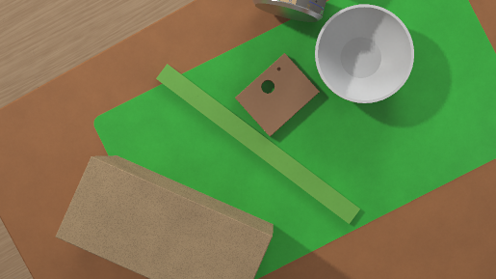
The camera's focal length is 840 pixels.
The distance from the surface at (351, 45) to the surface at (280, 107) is 5 in.
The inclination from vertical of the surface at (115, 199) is 90°.
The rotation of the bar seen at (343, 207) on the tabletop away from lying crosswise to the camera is 37°.
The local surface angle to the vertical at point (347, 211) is 90°.
